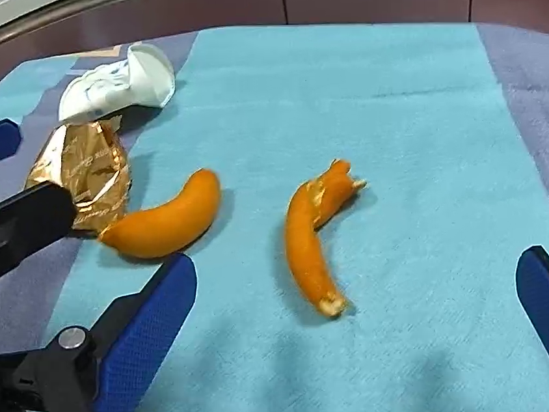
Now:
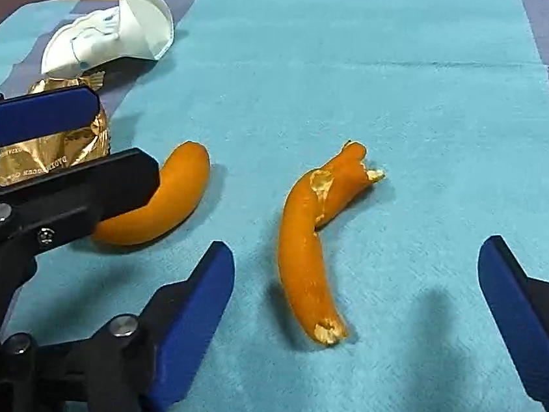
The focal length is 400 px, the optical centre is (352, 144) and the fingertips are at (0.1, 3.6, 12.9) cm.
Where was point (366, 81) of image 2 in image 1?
[347, 112]
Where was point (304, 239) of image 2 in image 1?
[305, 236]
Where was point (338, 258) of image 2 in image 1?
[335, 251]
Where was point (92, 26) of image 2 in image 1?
[101, 78]
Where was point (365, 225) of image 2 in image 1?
[355, 225]
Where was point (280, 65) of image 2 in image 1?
[272, 104]
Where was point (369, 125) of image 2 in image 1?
[353, 147]
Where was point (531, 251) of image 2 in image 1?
[497, 232]
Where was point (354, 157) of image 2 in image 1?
[341, 171]
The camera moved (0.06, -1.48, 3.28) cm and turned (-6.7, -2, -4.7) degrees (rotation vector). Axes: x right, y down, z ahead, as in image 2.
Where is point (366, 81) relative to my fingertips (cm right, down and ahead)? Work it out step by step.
Same point in image 1: (347, 112)
Lens distortion: small
Without the rotation = (347, 112) rotated by (6.7, 2, 4.7) degrees = (366, 65)
Parallax in y = 65 - 81 = -16 px
Pixels from centre = 65 - 144 = -79 px
Depth = (focal length · move down - pixels from centre · move ahead) / parallax = (400 · (-1.48) - (-79) · 3.28) / (-16) = (-592 - (-259.12)) / (-16) = -332.88 / (-16) = 20.8 cm
Right of the camera = (x - centre x) · depth / focal length = (366 - 352) · 20.8 / 400 = 0.7 cm
Down from the camera = (y - centre y) · depth / focal length = (81 - 144) · 20.8 / 400 = -3.3 cm
From the fingertips = (right, down, depth) - fingertips = (0.7, -3.3, 20.8) - (0.1, 3.6, 12.9) = (0.6, -6.9, 7.9) cm
If I closed now, would that point be between the fingertips? no
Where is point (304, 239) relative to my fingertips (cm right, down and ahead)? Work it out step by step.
Same point in image 1: (305, 236)
Lens distortion: small
Without the rotation = (305, 236) rotated by (6.7, 2, 4.7) degrees = (315, 184)
Parallax in y = 184 - 239 = -55 px
Pixels from centre = 184 - 144 = 40 px
Depth = (focal length · move down - pixels from centre · move ahead) / parallax = (400 · (-1.48) - 40 · 3.28) / (-55) = (-592 - 131.2) / (-55) = -723.2 / (-55) = 13.1 cm
Right of the camera = (x - centre x) · depth / focal length = (304 - 352) · 13.1 / 400 = -1.6 cm
Down from the camera = (y - centre y) · depth / focal length = (239 - 144) · 13.1 / 400 = 3.1 cm
From the fingertips = (right, down, depth) - fingertips = (-1.6, 3.1, 13.1) - (0.1, 3.6, 12.9) = (-1.7, -0.5, 0.2) cm
If I closed now, would that point be between the fingertips? yes
